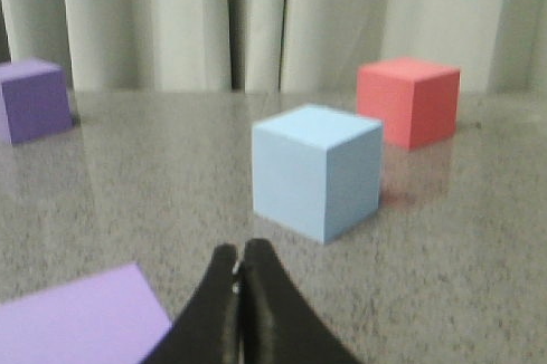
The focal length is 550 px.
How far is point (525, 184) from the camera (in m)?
0.39
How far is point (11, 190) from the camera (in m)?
0.41
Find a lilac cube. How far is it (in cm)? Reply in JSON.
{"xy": [56, 341], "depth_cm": 17.0}
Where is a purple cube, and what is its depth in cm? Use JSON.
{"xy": [25, 99], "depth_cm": 49.7}
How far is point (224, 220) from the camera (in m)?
0.36
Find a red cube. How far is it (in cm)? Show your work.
Pixel: (407, 99)
Endpoints: (356, 103), (456, 103)
Apparent size = 456 - 356 = 100 px
Real size ≈ 8.5 cm
Distance from the camera = focal length × real size / apparent size = 550 × 8.5 / 100 = 46.8 cm
